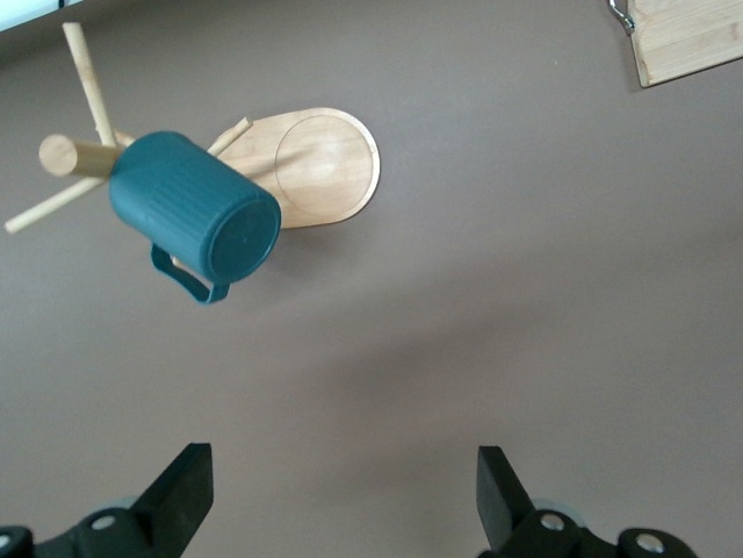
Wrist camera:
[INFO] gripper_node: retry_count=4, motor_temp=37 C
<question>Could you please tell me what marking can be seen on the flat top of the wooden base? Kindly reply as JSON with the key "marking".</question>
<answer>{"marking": "circle"}</answer>
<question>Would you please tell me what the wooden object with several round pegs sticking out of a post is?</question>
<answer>It is a wooden mug stand.</answer>
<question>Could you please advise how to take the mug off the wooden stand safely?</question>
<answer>Grip it gently and slide it off the peg.</answer>
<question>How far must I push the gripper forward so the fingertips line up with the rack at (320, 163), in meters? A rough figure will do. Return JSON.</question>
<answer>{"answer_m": 0.39}</answer>
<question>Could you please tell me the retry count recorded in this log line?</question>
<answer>4 retries</answer>
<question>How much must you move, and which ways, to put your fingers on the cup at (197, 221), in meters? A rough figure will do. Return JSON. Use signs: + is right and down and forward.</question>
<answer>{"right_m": -0.10, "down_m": -0.09, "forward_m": 0.13}</answer>
